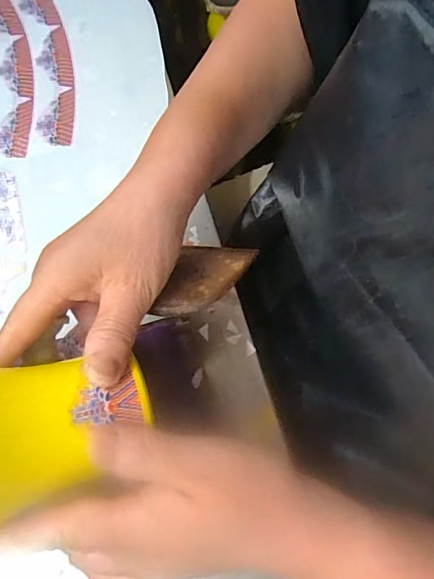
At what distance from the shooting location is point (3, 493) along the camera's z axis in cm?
21.5

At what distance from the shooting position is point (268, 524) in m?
0.228

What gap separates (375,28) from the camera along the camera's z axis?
207 millimetres

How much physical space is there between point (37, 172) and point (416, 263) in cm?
32.0

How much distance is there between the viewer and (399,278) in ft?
0.814

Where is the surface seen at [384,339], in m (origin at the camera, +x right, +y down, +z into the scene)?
(0.091, 0.026, 0.268)

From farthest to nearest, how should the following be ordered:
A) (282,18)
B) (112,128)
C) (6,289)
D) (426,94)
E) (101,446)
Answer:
(112,128) → (6,289) → (282,18) → (101,446) → (426,94)

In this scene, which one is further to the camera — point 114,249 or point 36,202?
point 36,202

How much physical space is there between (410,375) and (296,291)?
0.126 meters

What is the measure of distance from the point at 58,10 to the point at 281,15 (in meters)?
0.283

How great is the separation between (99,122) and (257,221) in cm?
17.5

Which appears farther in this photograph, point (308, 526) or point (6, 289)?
point (6, 289)

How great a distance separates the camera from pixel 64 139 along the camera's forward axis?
41.1cm

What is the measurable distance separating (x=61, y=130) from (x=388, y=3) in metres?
0.308

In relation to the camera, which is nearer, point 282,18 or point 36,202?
point 282,18

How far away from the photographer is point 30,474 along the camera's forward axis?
0.722 feet

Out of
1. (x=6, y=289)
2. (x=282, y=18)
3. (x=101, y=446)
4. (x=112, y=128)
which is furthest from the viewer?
(x=112, y=128)

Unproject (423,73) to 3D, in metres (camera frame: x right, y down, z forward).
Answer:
(0.088, -0.094, 0.200)

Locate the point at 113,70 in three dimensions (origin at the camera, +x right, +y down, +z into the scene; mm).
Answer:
(-104, -220, 442)

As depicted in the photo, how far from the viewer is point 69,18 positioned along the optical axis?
45.7cm

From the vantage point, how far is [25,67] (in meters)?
0.437

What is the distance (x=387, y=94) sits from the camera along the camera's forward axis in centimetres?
21.5

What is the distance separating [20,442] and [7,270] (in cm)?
19.5
